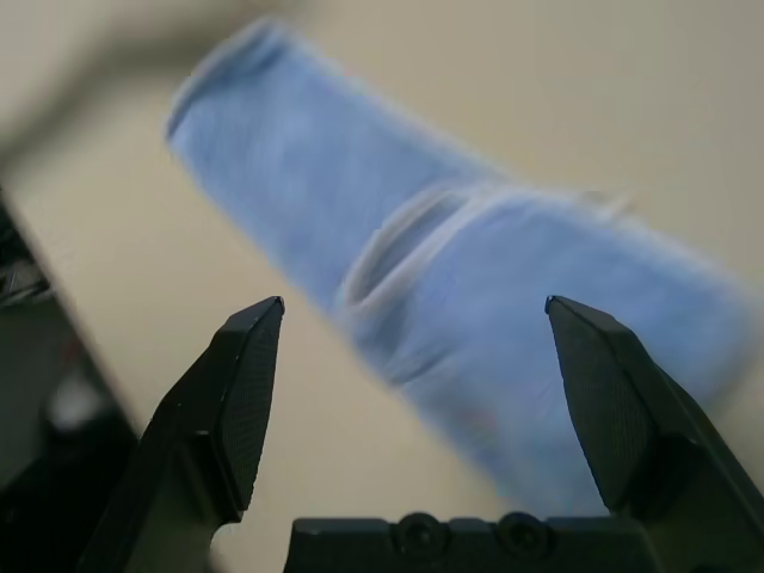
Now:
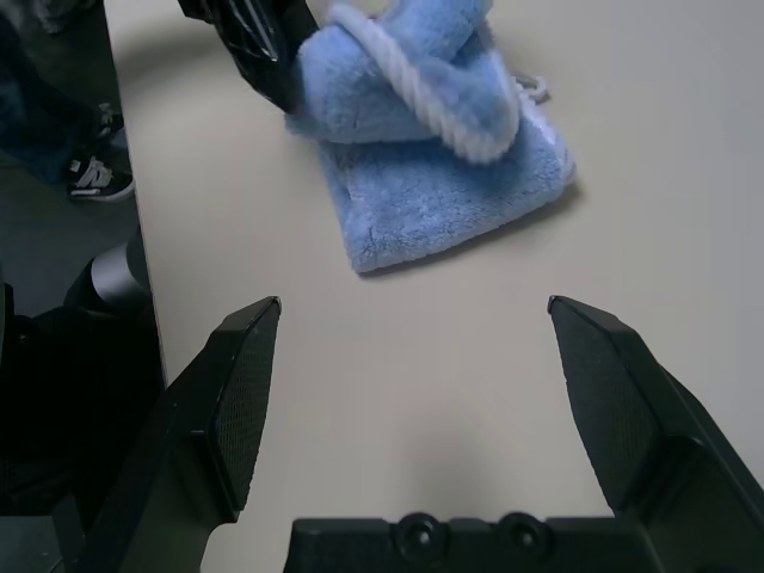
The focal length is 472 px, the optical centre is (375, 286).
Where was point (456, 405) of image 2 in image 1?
[411, 419]
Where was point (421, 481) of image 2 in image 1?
[407, 497]
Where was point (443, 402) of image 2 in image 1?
[400, 421]
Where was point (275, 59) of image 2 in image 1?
moved
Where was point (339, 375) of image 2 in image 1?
[302, 433]
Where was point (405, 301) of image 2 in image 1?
[335, 345]
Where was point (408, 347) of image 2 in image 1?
[353, 385]
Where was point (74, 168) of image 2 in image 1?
out of view
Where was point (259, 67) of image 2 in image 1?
moved
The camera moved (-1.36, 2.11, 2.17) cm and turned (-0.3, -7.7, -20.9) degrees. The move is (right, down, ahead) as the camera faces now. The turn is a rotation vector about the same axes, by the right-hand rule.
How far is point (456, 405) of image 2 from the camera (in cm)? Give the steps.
Match in image 1: (411, 419)
Lens distortion: small
With the camera's turn undone = (411, 419) rotated by (0.3, 7.7, 20.9) degrees = (424, 434)
Parallax in x = 424 - 456 = -32 px
Pixels from centre = 424 - 375 = 49 px
Depth = (focal length × move right - pixels from centre × move ahead) / parallax = (472 × (-1.36) - 49 × 2.17) / (-32) = (-641.92 - 106.33) / (-32) = -748.25 / (-32) = 23.4 cm
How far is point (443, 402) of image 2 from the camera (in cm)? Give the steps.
Match in image 1: (400, 421)
Lens distortion: small
With the camera's turn undone = (400, 421) rotated by (0.3, 7.7, 20.9) degrees = (413, 431)
Parallax in x = 413 - 443 = -30 px
Pixels from centre = 413 - 375 = 38 px
Depth = (focal length × move right - pixels from centre × move ahead) / parallax = (472 × (-1.36) - 38 × 2.17) / (-30) = (-641.92 - 82.46) / (-30) = -724.38 / (-30) = 24.1 cm
